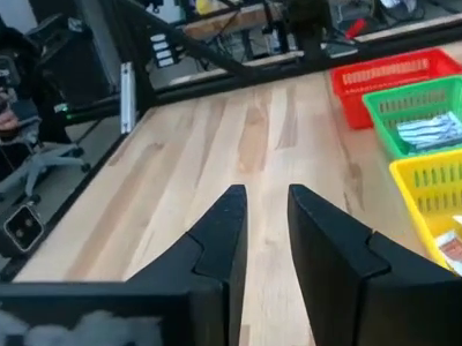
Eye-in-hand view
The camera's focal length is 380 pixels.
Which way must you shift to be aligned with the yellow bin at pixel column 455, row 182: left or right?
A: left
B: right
B: right
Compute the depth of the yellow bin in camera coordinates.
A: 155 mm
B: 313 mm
B: 313 mm
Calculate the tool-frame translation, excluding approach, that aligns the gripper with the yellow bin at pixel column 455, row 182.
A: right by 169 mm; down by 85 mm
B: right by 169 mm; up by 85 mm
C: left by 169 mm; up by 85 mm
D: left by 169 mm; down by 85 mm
A: right by 169 mm; down by 85 mm
